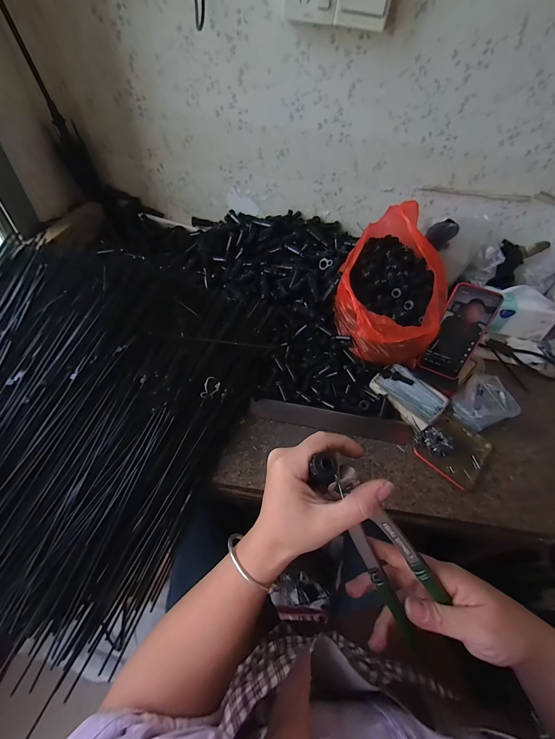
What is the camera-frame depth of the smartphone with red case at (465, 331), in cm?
52.8
